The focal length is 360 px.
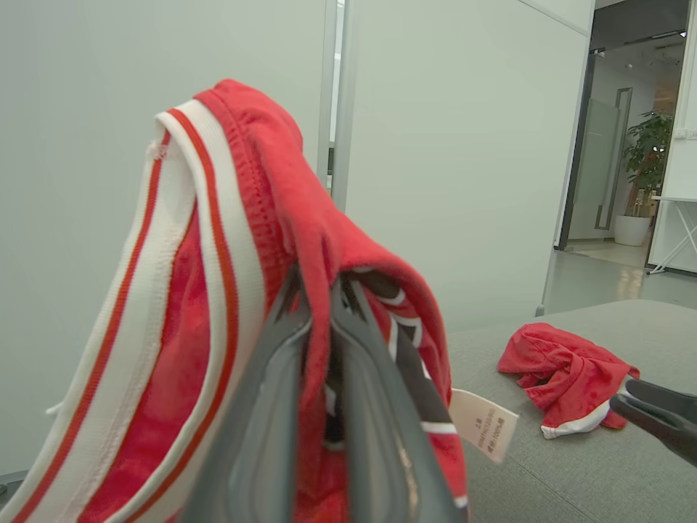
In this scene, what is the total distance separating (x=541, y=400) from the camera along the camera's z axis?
503 mm

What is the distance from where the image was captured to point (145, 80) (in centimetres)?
58.9

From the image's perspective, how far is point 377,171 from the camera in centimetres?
91.7

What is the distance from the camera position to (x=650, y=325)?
2.968 ft

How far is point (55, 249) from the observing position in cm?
56.9

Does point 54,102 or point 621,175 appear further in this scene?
point 621,175

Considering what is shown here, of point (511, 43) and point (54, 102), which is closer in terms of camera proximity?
point (54, 102)

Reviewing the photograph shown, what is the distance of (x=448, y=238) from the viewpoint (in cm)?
110.5

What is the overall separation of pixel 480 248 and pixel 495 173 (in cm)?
23.8

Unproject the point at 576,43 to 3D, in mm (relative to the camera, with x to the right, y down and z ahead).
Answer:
(761, -727, 1211)

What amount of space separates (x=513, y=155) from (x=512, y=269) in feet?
1.283

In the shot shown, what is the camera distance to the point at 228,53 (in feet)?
2.152

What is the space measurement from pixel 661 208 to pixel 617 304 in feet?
10.730

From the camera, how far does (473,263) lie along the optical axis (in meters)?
1.191

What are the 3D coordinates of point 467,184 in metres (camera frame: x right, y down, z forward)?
(0.356, -0.230, 1.094)

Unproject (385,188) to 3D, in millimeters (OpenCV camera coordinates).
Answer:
(99, -192, 943)

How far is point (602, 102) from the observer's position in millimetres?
4120

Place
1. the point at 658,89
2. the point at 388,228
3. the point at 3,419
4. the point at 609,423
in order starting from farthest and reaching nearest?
the point at 658,89 → the point at 388,228 → the point at 3,419 → the point at 609,423

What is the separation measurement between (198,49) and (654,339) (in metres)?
1.120

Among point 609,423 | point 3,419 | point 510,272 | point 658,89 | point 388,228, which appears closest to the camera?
point 609,423

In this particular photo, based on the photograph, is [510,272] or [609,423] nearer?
[609,423]

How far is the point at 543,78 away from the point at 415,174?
23.12 inches

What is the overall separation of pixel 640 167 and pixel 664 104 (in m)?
0.733
